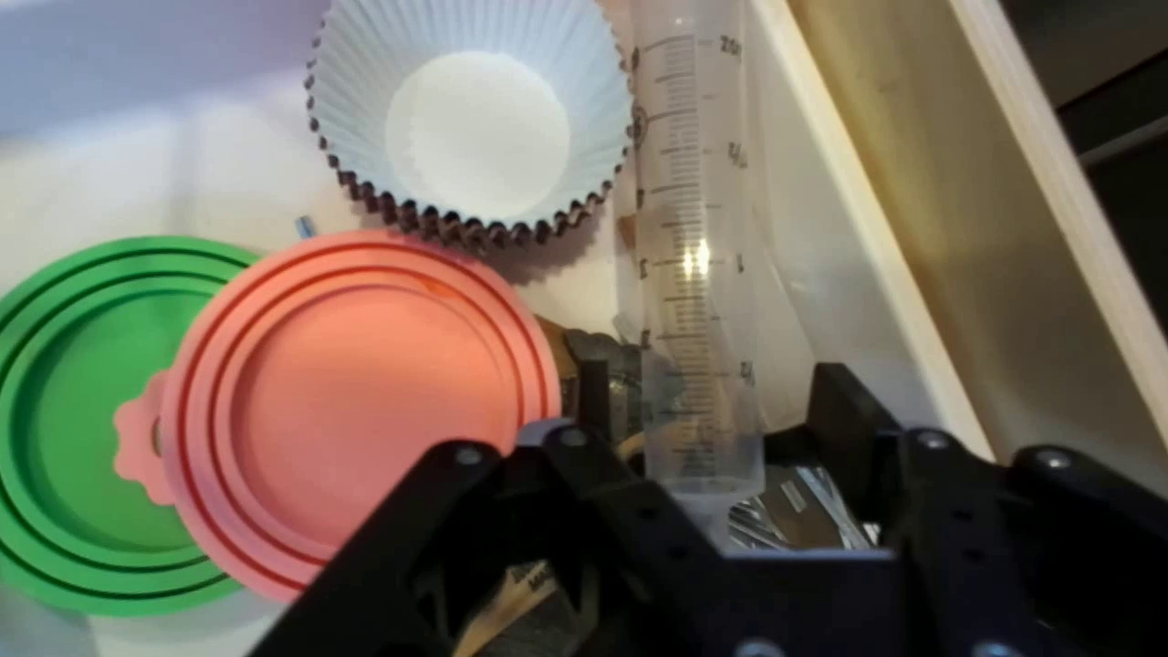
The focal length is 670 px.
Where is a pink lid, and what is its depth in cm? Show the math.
Location: (374, 402)
Edges: (165, 505), (501, 277)
Size in the image = √((501 - 165)² + (505 - 277)²) = 406 px
Real size ≈ 9.4 cm
Depth = focal length · real size / size in the image = 670 · 9.4 / 406 = 15.5 cm
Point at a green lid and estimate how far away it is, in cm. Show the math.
Location: (92, 382)
Edges: (110, 616), (132, 238)
Size in the image = √((132 - 110)² + (616 - 238)²) = 379 px
Real size ≈ 8.9 cm
Depth = focal length · real size / size in the image = 670 · 8.9 / 379 = 15.7 cm
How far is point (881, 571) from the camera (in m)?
0.093
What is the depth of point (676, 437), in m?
0.160
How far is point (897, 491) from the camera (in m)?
0.114
